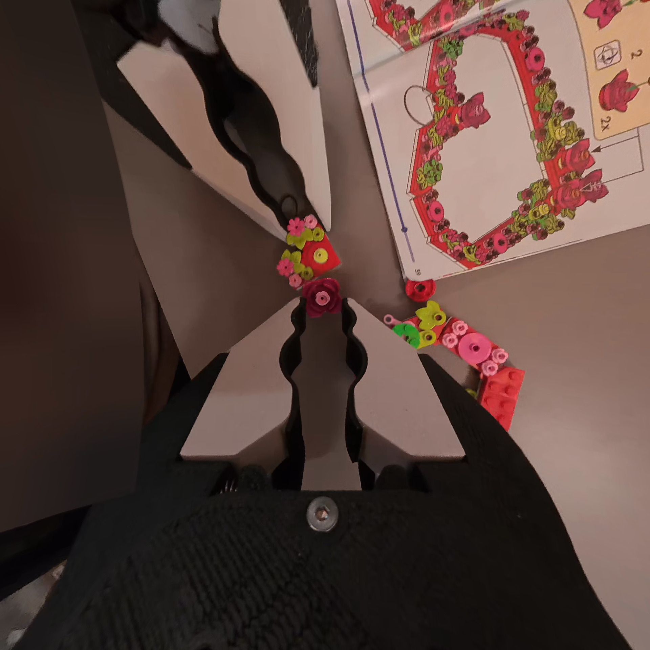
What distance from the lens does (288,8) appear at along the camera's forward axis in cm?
9.9

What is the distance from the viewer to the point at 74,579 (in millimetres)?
46

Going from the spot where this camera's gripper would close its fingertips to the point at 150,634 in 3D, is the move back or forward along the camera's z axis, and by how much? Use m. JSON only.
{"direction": "back", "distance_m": 0.115}

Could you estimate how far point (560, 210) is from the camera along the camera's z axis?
0.14 meters

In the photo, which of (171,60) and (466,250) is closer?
(171,60)

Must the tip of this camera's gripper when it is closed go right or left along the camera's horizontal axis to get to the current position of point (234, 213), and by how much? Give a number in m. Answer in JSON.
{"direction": "left", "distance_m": 0.059}

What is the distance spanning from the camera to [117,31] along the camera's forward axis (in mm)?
100

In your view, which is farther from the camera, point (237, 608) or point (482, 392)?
point (482, 392)

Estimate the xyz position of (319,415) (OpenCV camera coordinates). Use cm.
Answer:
(-0.4, 5.9, 17.7)

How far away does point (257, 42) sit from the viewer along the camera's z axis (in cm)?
10.3

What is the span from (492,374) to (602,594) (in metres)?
0.14

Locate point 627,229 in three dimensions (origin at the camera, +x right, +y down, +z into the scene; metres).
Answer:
(0.148, -0.047, 0.133)

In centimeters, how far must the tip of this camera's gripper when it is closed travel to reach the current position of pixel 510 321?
10.2

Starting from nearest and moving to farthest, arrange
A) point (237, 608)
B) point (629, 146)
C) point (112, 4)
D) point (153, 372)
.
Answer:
point (237, 608) → point (112, 4) → point (629, 146) → point (153, 372)

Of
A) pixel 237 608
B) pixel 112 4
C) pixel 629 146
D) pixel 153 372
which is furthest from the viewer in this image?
pixel 153 372

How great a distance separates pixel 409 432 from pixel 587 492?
0.15 metres

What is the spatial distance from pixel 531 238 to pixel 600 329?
2.27 inches

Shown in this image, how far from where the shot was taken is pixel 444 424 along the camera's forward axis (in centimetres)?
7.1

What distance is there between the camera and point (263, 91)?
112mm

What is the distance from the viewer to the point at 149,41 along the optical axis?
0.358ft

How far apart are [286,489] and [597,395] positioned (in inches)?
7.43

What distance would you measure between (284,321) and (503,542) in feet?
0.29

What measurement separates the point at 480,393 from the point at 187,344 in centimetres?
19.0

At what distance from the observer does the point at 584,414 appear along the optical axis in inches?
5.65

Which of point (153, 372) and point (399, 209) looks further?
point (153, 372)

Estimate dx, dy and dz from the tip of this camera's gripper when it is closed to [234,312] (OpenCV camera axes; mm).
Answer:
(-61, 5, 32)

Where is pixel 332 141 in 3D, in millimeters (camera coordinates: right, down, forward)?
(5, -109, 162)
